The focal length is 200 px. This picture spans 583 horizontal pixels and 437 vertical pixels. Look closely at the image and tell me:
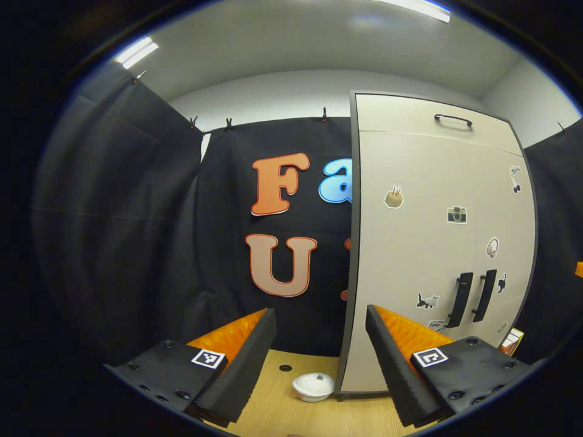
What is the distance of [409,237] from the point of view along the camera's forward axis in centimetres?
34.0

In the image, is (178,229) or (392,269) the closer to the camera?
(392,269)

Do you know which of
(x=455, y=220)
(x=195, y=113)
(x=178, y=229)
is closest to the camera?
(x=455, y=220)

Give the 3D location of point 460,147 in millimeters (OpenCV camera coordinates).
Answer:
(422, -215, 323)

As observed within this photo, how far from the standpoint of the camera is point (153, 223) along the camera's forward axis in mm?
691

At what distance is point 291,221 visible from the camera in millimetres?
873

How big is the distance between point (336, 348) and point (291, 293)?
1.388 feet

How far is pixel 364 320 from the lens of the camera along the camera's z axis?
0.342m

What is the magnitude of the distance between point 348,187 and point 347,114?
1.883 ft

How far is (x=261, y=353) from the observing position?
96 millimetres

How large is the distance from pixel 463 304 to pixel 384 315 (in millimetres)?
360

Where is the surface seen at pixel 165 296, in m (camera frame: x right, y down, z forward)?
(-0.595, 0.391, 0.686)

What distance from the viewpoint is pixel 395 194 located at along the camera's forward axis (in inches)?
14.09

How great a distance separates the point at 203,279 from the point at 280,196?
61.7cm

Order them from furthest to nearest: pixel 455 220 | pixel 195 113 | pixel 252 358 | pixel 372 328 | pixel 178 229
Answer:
1. pixel 195 113
2. pixel 178 229
3. pixel 455 220
4. pixel 372 328
5. pixel 252 358

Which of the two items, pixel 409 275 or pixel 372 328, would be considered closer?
pixel 372 328

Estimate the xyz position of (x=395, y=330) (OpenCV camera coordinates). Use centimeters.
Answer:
(6.2, 8.0, 8.9)

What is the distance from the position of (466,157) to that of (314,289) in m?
0.812

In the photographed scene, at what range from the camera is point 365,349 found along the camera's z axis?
0.333 metres

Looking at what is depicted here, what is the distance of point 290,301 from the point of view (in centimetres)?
83.8

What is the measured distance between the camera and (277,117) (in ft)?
3.511

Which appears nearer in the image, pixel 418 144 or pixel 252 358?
pixel 252 358

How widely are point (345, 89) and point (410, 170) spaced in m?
1.091
